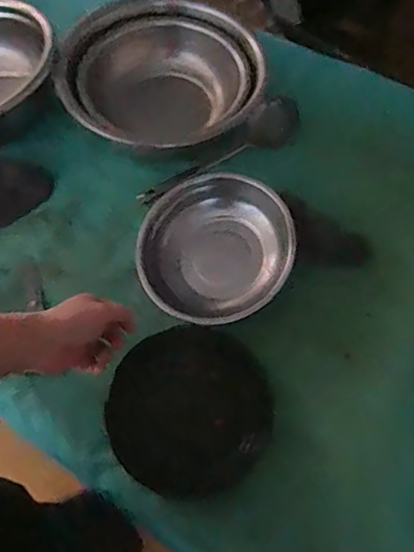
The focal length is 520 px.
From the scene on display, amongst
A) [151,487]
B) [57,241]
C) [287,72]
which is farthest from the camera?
[287,72]

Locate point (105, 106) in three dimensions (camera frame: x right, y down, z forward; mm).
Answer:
(-191, -320, 977)

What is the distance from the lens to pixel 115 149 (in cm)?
87.4

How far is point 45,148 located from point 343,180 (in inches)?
19.77

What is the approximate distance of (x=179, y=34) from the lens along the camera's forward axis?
3.084 ft

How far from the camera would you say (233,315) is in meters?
0.705

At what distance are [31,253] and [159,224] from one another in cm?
21.1

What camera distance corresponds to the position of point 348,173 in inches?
34.57

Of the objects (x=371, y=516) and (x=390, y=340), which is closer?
(x=371, y=516)

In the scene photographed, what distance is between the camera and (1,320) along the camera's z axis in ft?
1.669

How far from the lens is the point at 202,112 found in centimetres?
96.5

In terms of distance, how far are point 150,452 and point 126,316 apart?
6.88 inches

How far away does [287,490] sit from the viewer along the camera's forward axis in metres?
0.684

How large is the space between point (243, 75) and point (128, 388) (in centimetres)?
57.7

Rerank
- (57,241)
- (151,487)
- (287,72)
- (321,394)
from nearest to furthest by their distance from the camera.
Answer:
(151,487), (321,394), (57,241), (287,72)

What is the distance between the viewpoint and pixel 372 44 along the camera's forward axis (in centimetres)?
192.7

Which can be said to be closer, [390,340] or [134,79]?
[390,340]

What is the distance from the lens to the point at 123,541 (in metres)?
0.762

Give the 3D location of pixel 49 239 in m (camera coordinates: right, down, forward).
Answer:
(-0.250, -0.059, 0.834)

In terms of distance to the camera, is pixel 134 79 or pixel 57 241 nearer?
pixel 57 241

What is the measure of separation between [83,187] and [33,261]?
0.147 meters

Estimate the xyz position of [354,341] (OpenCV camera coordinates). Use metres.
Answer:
(0.211, 0.094, 0.754)

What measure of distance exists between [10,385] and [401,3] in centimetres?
183.2
